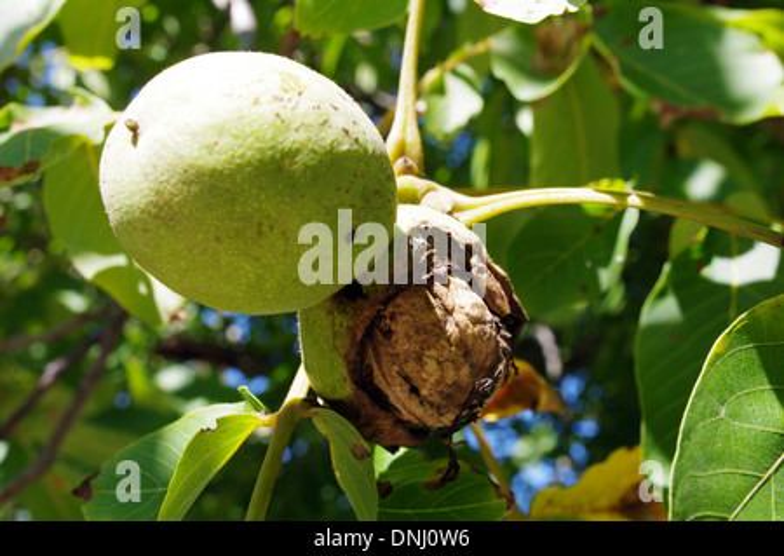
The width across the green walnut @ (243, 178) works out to 0.047 metres.
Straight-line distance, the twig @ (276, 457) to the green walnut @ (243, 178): 0.054 metres.
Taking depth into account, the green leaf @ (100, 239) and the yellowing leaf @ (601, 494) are 0.126 metres apart.
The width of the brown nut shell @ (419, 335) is 0.032 metres.
